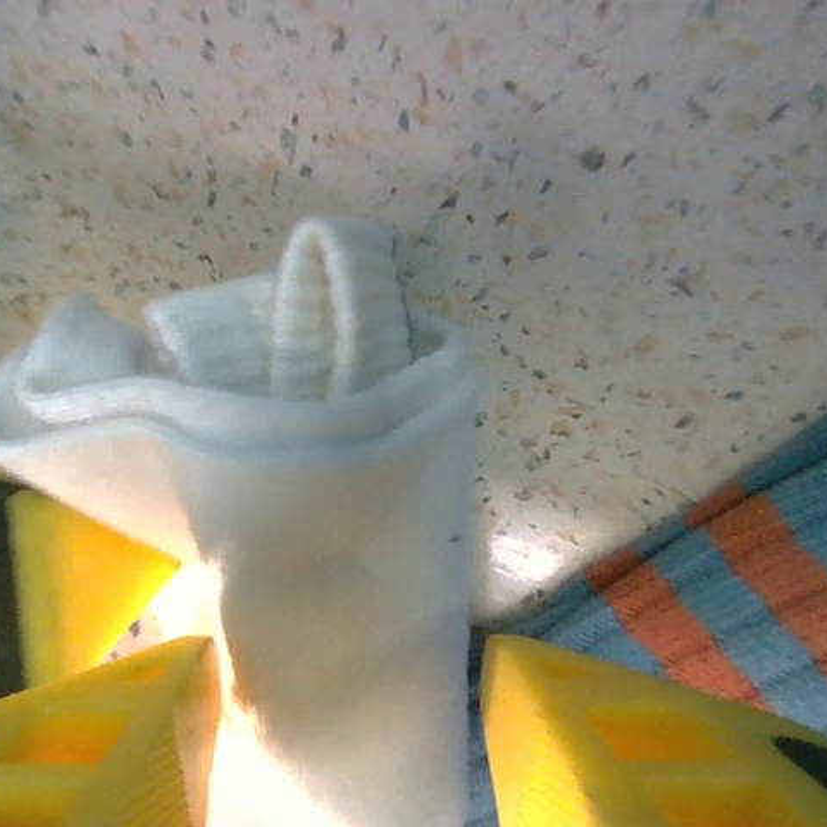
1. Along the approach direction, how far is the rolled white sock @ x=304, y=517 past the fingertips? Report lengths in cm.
1.1 centimeters
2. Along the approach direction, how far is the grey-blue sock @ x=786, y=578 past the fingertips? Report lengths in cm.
1.3 centimeters
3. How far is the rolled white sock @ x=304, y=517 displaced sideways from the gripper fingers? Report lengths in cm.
0.7 centimeters left
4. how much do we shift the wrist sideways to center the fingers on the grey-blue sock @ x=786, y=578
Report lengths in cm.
6.7 centimeters right
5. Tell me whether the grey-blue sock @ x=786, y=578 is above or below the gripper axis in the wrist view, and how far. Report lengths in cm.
0.5 centimeters up
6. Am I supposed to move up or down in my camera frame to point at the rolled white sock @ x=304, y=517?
up
